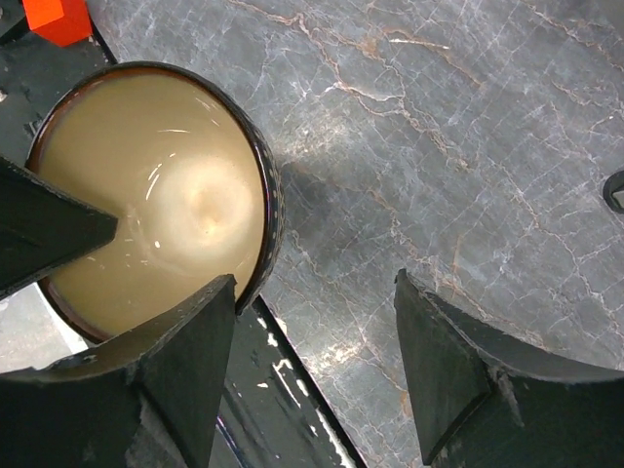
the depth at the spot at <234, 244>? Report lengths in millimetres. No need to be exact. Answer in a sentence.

It's about 195 millimetres away.

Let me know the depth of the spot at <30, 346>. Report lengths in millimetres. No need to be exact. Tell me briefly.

Approximately 286 millimetres.

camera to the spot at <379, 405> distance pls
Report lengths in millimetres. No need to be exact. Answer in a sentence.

I'd estimate 245 millimetres.

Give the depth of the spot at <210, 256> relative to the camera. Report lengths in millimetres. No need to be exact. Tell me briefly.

Close to 200 millimetres.

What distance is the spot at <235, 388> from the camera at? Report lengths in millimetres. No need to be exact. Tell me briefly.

Maybe 262 millimetres.

